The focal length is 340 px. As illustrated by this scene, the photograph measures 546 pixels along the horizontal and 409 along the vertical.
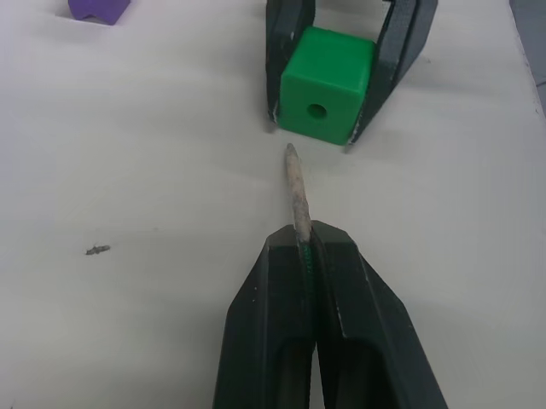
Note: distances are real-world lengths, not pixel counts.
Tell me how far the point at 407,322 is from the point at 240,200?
6.7 centimetres

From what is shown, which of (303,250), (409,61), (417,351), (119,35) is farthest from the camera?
(119,35)

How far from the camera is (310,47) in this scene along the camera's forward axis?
119mm

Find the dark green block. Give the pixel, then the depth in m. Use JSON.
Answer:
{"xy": [328, 83], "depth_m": 0.110}

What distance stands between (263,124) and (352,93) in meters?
0.038

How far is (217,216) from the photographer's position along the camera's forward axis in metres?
0.110

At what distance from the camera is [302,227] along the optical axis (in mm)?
90

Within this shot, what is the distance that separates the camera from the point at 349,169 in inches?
4.89

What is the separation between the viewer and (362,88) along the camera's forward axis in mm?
110

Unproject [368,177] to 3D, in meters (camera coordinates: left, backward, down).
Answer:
(-0.035, -0.122, -0.009)

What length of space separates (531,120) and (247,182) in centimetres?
11.7

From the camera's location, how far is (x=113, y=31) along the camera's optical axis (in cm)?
16.3

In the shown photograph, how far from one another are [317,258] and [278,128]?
7.2 cm

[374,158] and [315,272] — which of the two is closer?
[315,272]

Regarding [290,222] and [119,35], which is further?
[119,35]

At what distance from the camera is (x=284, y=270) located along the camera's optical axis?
68 mm

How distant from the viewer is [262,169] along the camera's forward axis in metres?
0.121

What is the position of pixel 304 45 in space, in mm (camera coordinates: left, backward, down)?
(-12, -119, -56)
